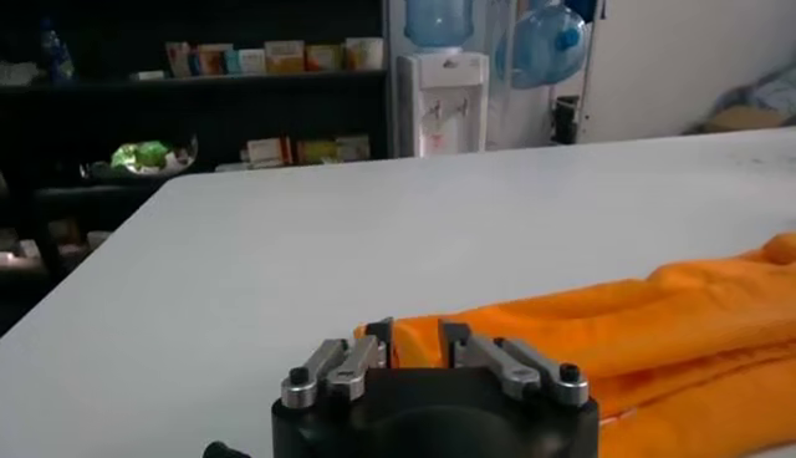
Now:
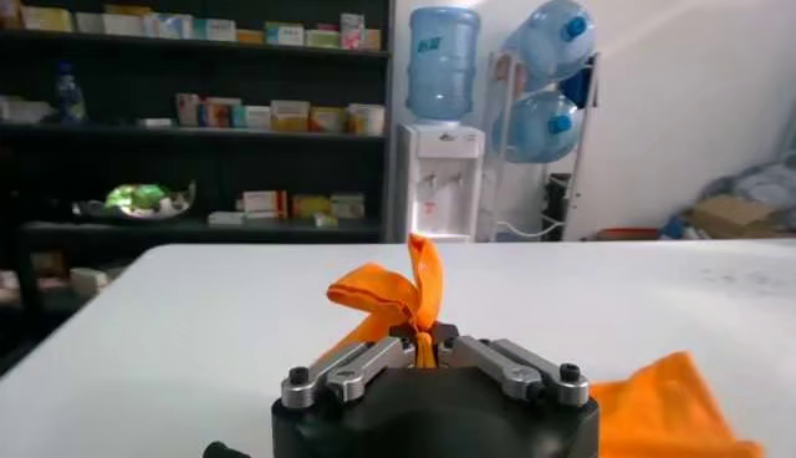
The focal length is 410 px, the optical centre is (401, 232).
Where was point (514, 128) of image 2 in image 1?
[519, 49]
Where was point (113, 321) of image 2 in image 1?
[149, 238]
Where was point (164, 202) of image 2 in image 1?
[169, 157]
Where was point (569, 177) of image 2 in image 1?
[577, 99]
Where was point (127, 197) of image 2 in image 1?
[131, 155]
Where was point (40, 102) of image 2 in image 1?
[26, 63]
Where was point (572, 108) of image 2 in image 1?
[580, 23]
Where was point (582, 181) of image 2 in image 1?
[591, 103]
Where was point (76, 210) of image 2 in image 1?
[83, 174]
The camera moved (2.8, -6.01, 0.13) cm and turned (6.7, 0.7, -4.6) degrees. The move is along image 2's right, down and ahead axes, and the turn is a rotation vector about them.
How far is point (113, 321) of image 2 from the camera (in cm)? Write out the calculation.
In image 1: (149, 238)
Lens distortion: small
With the camera's turn undone = (149, 238) rotated by (-6.7, -0.7, 4.6) degrees = (139, 266)
Disparity in y = 266 - 321 = -55 px
Pixels from centre = 266 - 232 = 34 px
Depth = (focal length * move down - pixels from centre * move ahead) / disparity = (410 * (-6.01) - 34 * 0.13) / (-55) = (-2464.1 - 4.42) / (-55) = -2468.52 / (-55) = 44.9 cm
